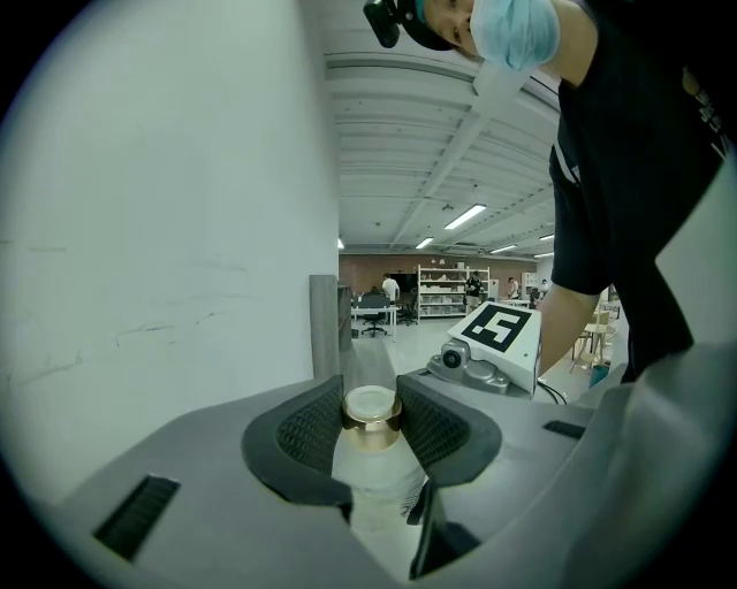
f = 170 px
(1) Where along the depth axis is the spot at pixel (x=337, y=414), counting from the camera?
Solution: It's about 0.084 m away.
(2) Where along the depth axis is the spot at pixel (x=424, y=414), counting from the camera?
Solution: It's about 0.070 m away.
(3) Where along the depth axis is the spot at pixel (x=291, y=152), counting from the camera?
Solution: It's about 0.544 m away.
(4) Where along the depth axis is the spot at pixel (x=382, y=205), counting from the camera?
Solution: It's about 3.457 m away.
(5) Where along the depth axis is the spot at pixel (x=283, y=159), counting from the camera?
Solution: It's about 0.490 m away.
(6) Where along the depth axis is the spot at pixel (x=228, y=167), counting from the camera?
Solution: It's about 0.255 m away.
